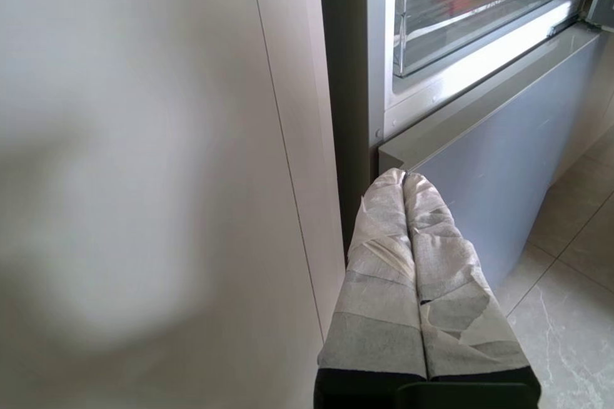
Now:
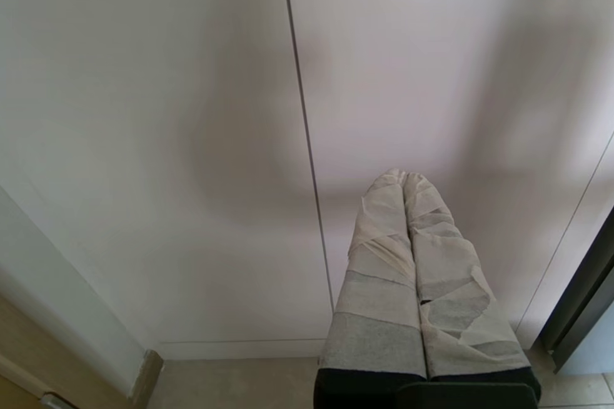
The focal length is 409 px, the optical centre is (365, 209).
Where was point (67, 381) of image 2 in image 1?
out of view
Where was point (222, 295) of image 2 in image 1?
out of view
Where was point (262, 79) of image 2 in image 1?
out of view
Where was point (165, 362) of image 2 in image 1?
out of view
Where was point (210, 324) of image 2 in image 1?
out of view
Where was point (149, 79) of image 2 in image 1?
out of view
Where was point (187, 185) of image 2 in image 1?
out of view
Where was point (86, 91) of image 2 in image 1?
out of view
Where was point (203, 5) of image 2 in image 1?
out of view
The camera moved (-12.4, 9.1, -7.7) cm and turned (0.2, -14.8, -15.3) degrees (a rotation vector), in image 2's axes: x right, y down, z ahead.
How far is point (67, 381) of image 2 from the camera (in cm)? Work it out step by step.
Same point in image 1: out of view, so can't triangulate
Estimated depth ≈ 73.1 cm
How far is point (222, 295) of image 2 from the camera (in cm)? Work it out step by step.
Same point in image 1: out of view, so can't triangulate
Estimated depth ≈ 85.3 cm
